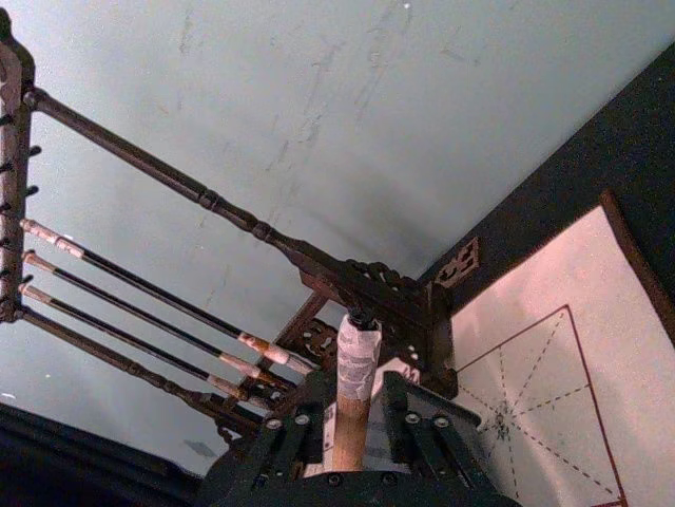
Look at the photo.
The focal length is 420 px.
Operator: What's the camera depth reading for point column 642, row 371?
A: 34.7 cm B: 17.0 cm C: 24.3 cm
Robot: B
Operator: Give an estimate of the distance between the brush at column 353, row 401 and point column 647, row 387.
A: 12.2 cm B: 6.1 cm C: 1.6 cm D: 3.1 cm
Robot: A
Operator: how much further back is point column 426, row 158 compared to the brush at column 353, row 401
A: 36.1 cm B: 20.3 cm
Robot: B
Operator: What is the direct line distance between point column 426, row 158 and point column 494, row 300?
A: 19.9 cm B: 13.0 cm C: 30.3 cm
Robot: B
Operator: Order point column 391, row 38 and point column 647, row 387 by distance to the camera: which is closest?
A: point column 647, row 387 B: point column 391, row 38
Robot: A
